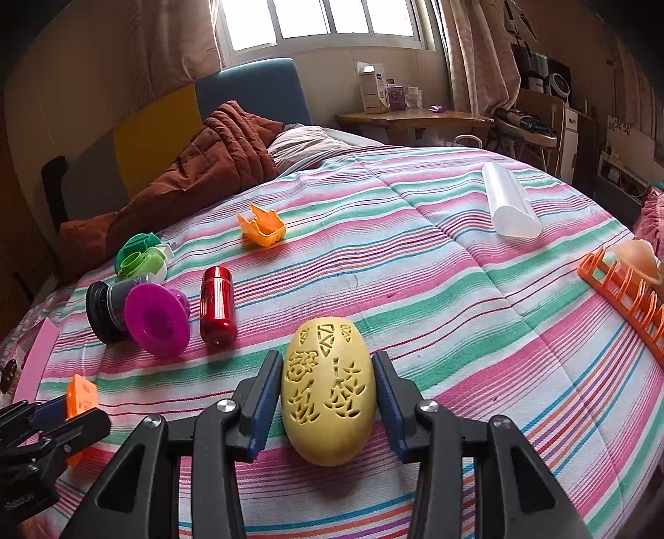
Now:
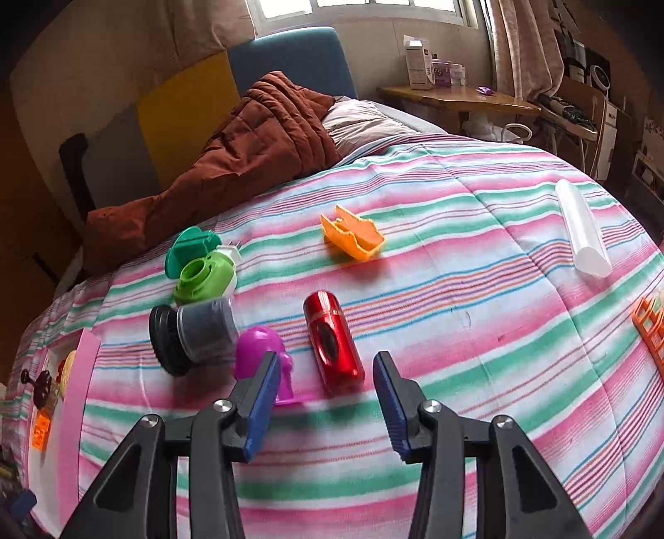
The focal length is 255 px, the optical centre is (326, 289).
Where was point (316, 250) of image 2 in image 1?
[234, 244]
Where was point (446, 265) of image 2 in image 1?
[341, 241]
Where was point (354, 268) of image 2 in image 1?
[260, 253]
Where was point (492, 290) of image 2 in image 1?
[388, 256]
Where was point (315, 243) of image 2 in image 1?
[234, 239]
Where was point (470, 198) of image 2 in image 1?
[385, 190]
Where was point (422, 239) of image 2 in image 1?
[325, 224]
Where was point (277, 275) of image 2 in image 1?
[198, 265]
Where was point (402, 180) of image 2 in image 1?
[323, 183]
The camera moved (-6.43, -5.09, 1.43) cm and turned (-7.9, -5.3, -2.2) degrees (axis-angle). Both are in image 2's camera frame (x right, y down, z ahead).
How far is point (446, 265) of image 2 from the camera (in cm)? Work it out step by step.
Match in image 1: (341, 241)
Lens distortion: too large to triangulate
Depth ≈ 19.7 cm
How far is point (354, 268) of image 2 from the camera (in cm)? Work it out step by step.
Match in image 1: (260, 253)
Lens distortion: small
Corrected for the turn = (260, 253) rotated by (7.9, 5.3, 2.2) degrees = (285, 215)
Shift in x = 285 - 354 = -69 px
Pixels from centre = 285 - 326 = -41 px
Depth = (focal length × move right - pixels from centre × move ahead) / shift = (255 × (-6.43) - (-41) × 1.43) / (-69) = (-1639.65 - (-58.63)) / (-69) = -1581.02 / (-69) = 22.9 cm
